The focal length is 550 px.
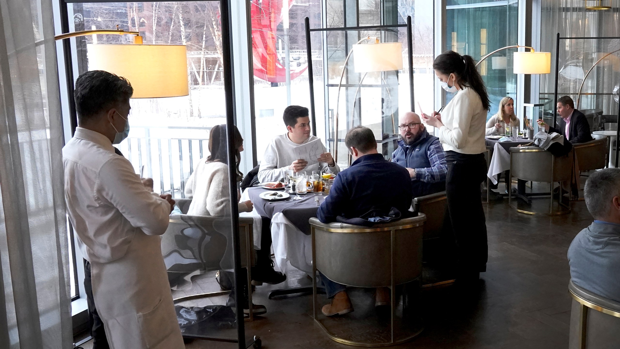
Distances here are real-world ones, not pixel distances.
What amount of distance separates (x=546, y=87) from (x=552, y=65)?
0.37m

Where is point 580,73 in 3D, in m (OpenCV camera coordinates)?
(4.22, -1.58, 8.64)

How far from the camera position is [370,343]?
3.09m

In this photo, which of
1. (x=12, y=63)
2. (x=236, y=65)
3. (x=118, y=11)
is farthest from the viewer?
(x=236, y=65)

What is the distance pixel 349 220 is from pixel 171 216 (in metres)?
0.95

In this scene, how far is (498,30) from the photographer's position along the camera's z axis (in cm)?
867

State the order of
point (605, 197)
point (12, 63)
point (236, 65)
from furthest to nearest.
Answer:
1. point (236, 65)
2. point (605, 197)
3. point (12, 63)

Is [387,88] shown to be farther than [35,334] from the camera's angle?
Yes

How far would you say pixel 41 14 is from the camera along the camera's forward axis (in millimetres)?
1756

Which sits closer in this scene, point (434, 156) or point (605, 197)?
point (605, 197)

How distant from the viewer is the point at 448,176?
151 inches

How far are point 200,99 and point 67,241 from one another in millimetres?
971

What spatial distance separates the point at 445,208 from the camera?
381cm

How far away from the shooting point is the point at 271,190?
3.92 meters

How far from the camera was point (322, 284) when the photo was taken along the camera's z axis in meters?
3.96

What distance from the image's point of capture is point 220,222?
2.71m

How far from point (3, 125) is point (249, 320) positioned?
213 centimetres

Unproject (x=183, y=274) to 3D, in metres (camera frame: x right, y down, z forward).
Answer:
(-0.64, 0.51, 2.81)

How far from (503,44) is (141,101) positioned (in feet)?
24.8

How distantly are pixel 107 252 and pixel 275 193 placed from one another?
1.95 metres

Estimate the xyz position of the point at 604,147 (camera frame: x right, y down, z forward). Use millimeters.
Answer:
(3362, -302, 6320)

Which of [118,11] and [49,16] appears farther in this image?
[118,11]

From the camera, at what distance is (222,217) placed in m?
2.70
